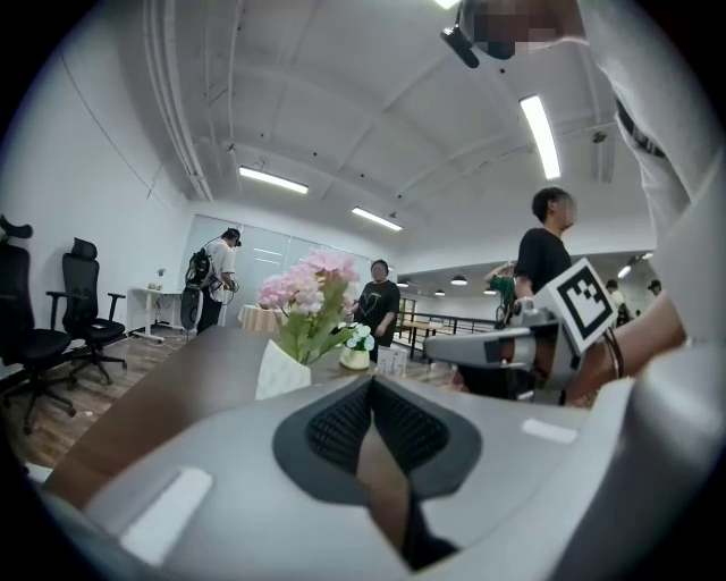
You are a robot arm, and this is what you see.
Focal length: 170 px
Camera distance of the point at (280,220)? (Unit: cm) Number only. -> 347.5
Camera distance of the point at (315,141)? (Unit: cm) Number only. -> 241.9
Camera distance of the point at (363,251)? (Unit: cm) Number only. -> 460.0
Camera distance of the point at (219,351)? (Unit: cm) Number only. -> 52.5
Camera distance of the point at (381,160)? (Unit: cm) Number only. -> 282.1
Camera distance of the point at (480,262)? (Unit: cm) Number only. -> 323.0
